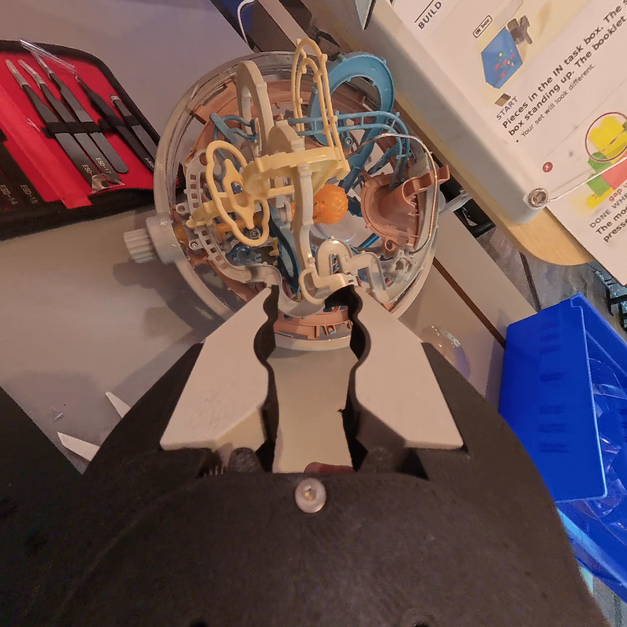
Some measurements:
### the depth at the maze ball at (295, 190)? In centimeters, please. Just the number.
11.7

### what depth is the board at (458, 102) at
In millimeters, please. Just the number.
162

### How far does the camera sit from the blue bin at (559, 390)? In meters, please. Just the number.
0.302

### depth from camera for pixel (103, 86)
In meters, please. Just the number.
0.244

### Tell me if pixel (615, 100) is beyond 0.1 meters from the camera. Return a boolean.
True

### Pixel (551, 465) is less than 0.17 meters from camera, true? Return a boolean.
False

